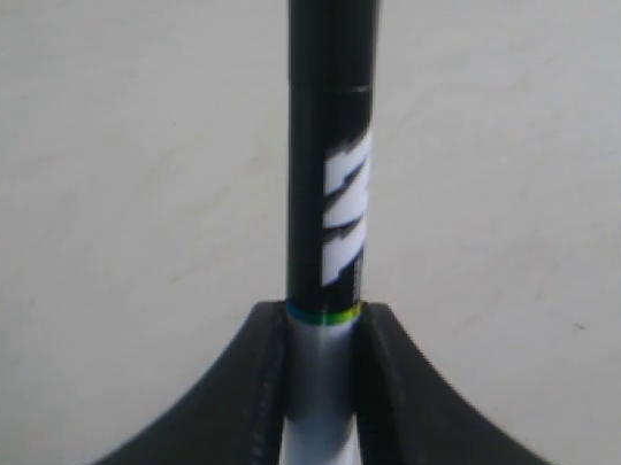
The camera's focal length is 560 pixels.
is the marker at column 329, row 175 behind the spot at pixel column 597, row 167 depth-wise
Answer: No
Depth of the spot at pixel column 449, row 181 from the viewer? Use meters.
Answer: The camera is 0.207 m from the spot at pixel column 449, row 181.
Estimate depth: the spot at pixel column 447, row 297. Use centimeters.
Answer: About 21.1 cm.
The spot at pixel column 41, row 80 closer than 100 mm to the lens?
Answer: No
